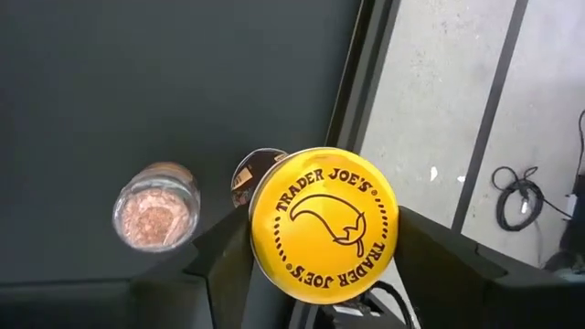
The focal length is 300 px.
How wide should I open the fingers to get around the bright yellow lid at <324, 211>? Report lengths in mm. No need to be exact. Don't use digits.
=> Forty-five millimetres.
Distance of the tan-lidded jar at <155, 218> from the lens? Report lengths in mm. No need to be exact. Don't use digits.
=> One hundred forty-one millimetres.
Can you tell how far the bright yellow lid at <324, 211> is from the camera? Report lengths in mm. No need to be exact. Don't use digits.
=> Ninety millimetres.
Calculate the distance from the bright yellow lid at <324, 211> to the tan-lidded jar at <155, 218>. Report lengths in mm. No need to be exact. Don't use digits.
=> Ninety-one millimetres.
